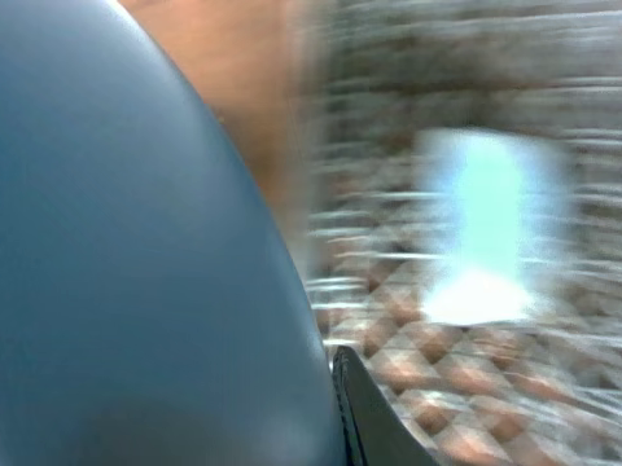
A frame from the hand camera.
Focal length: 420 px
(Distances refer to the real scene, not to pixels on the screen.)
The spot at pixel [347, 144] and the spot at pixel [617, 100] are 9.1in apart.
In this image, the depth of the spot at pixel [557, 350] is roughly 13.6in.
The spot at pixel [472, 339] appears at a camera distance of 14.2in.
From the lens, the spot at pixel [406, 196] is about 15.3in away.
